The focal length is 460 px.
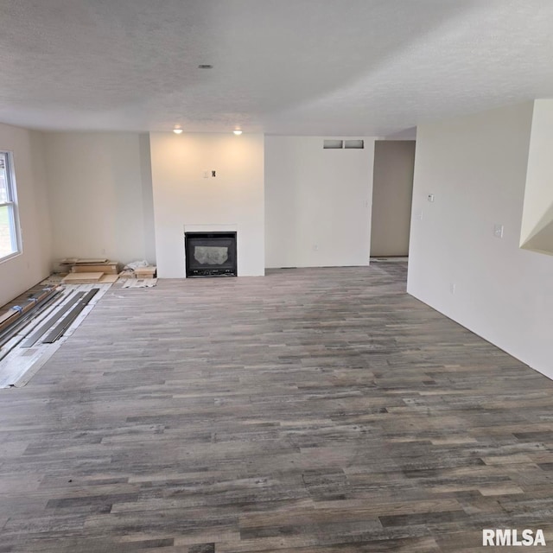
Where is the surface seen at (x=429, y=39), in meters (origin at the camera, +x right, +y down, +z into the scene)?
(0.73, -1.14, 2.22)

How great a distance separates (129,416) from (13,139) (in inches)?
196

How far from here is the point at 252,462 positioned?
2.75m

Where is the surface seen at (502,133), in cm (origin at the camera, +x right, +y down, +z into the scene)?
(219, -138, 448)

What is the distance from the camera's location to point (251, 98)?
400 cm

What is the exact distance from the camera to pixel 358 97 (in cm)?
390

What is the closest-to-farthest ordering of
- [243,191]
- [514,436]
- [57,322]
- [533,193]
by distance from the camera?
[514,436]
[533,193]
[57,322]
[243,191]

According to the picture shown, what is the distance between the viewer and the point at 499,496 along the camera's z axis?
2.46m

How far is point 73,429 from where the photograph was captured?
3105 mm

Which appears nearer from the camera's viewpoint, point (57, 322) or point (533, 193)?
point (533, 193)

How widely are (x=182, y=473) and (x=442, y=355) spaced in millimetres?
2790

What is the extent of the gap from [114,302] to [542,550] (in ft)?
17.7

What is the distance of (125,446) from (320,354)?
2.05 meters

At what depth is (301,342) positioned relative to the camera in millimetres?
4738

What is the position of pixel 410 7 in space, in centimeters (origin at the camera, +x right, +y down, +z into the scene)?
(52, -105, 181)

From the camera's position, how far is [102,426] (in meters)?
3.15

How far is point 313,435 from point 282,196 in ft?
19.1

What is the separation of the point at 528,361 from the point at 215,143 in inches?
212

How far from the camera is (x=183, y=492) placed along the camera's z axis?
248 cm

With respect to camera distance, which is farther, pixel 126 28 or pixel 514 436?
pixel 514 436

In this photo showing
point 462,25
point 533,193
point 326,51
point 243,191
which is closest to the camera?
point 462,25

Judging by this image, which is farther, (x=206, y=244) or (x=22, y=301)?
(x=206, y=244)

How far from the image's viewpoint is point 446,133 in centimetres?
556
